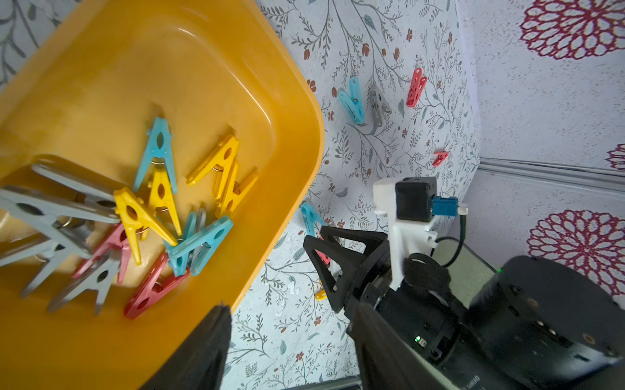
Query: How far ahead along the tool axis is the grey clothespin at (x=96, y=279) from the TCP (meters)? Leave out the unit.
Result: 0.052
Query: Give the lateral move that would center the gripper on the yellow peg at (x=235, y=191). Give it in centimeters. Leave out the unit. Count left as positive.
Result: 6.1
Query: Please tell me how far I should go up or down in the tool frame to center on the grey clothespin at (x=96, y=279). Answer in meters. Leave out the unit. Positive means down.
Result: 0.035
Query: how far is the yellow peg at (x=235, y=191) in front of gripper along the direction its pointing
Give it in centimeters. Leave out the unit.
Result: 13.3
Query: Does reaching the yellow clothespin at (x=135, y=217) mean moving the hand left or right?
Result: left
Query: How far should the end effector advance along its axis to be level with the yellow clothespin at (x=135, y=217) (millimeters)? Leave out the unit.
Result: 73
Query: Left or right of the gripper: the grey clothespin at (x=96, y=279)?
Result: left
